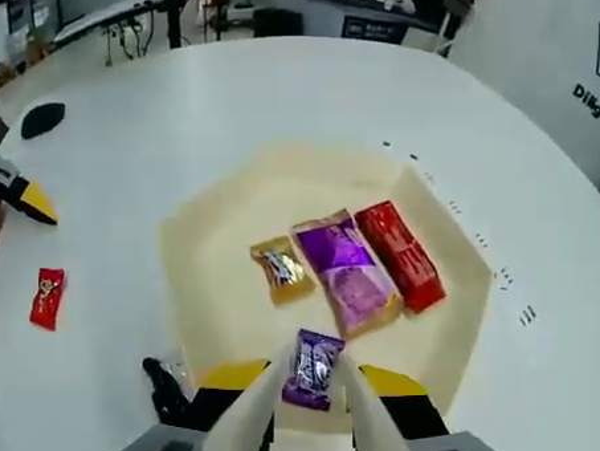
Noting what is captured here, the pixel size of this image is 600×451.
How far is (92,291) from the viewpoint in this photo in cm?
21.6

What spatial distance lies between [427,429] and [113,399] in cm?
21.3

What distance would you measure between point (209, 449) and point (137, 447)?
0.02 metres

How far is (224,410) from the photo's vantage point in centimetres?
6.3

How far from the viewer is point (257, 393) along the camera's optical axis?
74 mm

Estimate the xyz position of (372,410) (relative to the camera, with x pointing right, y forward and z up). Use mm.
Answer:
(20, 64, -51)

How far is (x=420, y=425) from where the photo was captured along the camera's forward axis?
5.5 cm

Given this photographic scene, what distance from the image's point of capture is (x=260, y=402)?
72mm

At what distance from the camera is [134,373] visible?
16.7 cm

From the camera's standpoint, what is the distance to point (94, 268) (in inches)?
9.38

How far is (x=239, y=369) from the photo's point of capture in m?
0.09

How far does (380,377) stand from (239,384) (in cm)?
4.9

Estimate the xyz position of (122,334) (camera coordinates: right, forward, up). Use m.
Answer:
(-0.153, 0.191, -0.091)

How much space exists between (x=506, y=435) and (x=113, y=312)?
1.225 ft

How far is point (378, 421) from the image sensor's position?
0.06 metres

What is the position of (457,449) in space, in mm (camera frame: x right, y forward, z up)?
(37, 42, -52)
